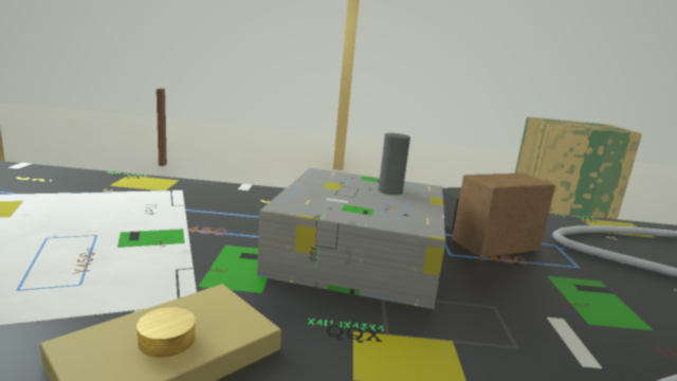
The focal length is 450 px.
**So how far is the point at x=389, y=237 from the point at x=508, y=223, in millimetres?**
134

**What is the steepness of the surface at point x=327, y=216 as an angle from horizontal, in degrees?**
2

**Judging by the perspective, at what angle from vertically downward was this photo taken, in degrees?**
73

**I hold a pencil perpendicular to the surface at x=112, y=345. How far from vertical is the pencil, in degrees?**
0

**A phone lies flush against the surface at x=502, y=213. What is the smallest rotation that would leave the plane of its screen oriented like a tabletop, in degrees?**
90

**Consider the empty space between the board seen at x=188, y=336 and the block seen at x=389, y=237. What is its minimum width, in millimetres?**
36

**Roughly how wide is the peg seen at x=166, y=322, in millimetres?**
25

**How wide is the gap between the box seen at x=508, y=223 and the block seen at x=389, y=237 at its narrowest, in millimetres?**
15

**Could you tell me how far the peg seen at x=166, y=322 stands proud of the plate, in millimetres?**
9

